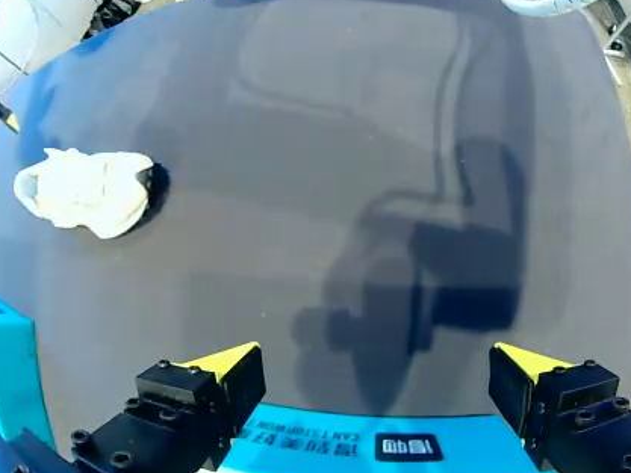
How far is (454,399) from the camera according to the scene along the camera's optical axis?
28.4cm

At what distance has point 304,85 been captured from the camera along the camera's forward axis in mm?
376

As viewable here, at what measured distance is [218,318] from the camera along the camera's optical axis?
348 millimetres

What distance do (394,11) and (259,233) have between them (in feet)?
1.201

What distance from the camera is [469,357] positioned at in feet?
0.948

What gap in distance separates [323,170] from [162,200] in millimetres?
217

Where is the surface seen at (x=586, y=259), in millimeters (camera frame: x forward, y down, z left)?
(275, 30, -312)

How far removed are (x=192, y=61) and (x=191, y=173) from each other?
0.198m

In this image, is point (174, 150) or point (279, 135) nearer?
point (279, 135)

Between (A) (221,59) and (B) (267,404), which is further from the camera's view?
(A) (221,59)

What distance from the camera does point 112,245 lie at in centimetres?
39.8

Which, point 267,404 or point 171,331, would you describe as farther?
point 171,331

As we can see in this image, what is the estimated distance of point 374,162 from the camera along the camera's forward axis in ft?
1.121

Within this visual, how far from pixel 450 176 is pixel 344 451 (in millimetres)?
296

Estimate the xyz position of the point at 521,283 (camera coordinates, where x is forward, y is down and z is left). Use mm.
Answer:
(289, 53, -218)

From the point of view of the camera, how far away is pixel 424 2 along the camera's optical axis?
36.9 centimetres

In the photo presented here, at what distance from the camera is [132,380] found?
0.363m
